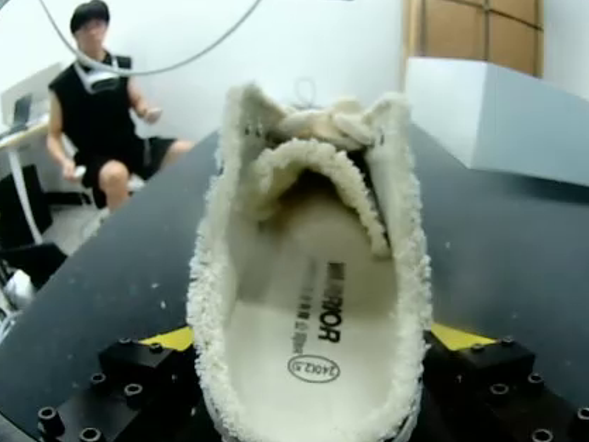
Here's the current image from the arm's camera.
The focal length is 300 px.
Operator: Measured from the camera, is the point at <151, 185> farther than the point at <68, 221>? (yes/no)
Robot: no
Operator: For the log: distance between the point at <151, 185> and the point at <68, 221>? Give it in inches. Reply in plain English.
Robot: It's about 80.6 inches.
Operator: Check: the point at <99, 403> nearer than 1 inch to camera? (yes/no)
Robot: no
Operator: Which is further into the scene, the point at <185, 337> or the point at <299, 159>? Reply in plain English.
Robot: The point at <299, 159> is the farther one.
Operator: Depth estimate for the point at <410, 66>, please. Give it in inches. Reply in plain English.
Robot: I'd estimate 22.3 inches.
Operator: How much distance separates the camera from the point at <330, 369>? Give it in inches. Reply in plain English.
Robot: Maybe 3.4 inches.
